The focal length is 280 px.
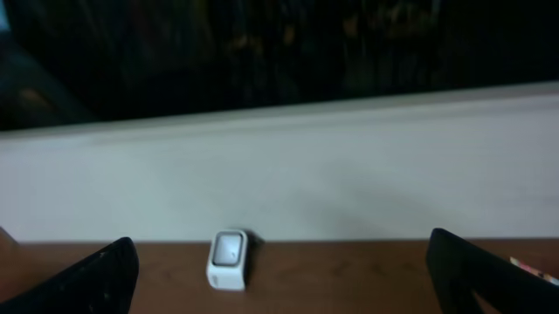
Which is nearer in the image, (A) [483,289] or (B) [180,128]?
(A) [483,289]

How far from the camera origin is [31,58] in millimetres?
620

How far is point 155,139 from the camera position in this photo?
0.635 m

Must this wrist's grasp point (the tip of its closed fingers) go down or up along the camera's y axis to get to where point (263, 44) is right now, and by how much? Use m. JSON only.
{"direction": "up", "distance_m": 0.251}

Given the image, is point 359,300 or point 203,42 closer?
point 203,42

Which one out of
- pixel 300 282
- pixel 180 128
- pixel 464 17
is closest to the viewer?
pixel 464 17

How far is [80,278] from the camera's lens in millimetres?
71

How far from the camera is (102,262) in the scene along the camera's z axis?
7.5cm

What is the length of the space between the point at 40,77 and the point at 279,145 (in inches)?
22.59

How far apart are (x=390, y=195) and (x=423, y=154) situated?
123 millimetres

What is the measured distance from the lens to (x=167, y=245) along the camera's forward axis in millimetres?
842

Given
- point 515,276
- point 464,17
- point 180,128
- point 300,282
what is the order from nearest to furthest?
point 515,276, point 464,17, point 180,128, point 300,282

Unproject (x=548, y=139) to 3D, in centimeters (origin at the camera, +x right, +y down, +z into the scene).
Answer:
(50.9, -3.1, 52.7)

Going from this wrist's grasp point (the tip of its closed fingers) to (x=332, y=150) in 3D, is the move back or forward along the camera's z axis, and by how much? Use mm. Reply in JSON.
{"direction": "forward", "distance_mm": 503}

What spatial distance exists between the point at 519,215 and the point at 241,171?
0.639 m

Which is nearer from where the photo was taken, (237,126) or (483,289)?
(483,289)

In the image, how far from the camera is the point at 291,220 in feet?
2.396

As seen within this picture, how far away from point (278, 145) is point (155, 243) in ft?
1.732

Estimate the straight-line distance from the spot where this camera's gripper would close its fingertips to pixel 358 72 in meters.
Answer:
0.527

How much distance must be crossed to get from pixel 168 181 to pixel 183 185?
4.0 centimetres

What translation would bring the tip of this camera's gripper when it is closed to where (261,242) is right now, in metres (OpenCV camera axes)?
(-0.043, 0.208, 0.704)

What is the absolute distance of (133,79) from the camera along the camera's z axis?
0.623 m

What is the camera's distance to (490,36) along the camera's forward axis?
490mm

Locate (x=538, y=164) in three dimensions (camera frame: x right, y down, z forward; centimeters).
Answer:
(52.0, 1.7, 55.8)

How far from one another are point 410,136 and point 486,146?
146mm

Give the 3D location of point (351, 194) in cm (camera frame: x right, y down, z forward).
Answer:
(17.3, 8.9, 65.7)

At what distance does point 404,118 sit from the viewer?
543 millimetres
